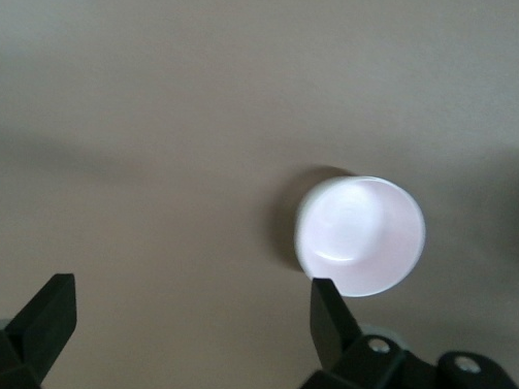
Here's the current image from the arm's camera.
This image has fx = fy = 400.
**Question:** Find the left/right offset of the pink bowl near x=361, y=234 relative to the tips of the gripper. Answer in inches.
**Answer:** right by 6.1 inches

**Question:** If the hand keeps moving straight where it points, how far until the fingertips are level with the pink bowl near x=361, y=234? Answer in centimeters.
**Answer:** around 24.1 centimeters

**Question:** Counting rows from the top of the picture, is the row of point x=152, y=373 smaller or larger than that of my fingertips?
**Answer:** larger

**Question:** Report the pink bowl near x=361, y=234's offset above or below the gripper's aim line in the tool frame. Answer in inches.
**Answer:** down by 1.8 inches

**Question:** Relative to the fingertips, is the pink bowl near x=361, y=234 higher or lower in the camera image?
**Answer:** higher

